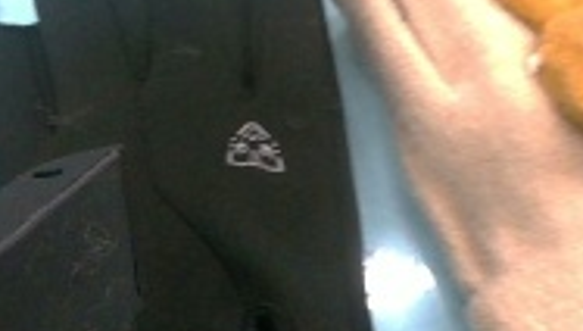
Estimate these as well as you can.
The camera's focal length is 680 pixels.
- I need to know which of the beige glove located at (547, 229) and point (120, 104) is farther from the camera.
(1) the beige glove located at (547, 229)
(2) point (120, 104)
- 2
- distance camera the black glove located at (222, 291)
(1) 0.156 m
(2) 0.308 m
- 1
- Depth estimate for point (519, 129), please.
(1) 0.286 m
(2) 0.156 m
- 2
